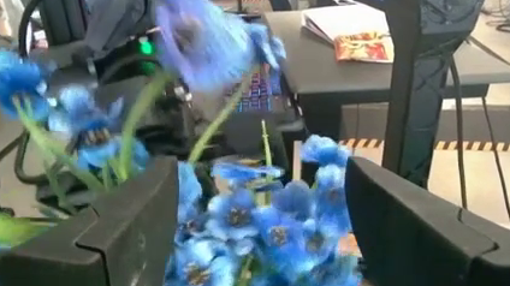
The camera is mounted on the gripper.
The thin green stem @ (200, 147) sits on which side of the fingers, left or right? Reply in plain English.
Answer:
Relative to the gripper, the thin green stem @ (200, 147) is on the left.
Along the approach direction, how far is the thin green stem @ (200, 147) past the fingertips? Reply in plain English.
Answer:
Looking down the gripper's axis, the fingertips are behind the thin green stem @ (200, 147) by 6.3 inches.
